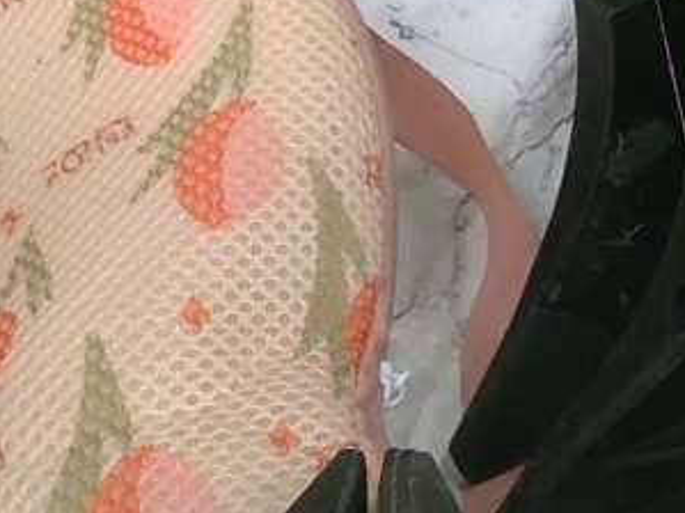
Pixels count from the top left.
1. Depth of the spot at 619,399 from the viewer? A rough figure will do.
19 cm
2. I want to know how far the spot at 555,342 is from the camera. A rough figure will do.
23 cm
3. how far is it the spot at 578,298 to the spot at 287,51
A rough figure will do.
8 cm
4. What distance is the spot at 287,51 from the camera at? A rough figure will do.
21 cm
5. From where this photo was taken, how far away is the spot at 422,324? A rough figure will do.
26 cm
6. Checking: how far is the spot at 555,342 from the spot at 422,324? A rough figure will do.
4 cm
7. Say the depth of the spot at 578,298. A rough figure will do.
23 cm
